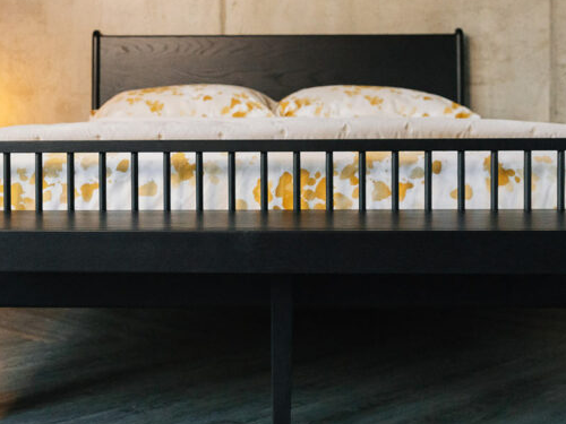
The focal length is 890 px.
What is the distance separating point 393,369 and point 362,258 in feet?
3.56

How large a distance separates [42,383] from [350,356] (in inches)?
35.7

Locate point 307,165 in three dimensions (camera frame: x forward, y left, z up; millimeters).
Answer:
(2208, -60, 115)

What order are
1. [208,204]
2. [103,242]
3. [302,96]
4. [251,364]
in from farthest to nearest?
[302,96]
[251,364]
[208,204]
[103,242]

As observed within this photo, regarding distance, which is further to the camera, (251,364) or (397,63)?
(397,63)

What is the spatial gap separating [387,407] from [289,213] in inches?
25.6

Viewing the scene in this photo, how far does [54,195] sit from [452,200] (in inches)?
38.1

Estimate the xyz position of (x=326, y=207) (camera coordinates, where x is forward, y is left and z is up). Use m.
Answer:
(2.04, -0.10, 0.01)

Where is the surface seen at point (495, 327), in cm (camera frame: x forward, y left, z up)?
(315, -74, -40)

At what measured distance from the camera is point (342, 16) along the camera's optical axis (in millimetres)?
4474

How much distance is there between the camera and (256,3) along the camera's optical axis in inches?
177

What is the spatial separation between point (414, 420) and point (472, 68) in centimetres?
270

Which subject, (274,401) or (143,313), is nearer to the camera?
(274,401)

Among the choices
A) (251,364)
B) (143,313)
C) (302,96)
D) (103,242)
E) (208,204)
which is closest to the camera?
(103,242)

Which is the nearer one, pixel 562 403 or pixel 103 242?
pixel 103 242

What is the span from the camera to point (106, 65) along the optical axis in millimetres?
4424

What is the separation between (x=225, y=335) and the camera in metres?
2.99

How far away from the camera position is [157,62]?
4.40 m

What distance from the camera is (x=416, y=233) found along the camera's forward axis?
1582mm

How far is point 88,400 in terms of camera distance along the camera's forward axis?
2308 millimetres

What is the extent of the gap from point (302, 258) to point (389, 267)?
0.51ft

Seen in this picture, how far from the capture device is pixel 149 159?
2171 mm

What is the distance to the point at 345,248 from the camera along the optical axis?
1.59 meters
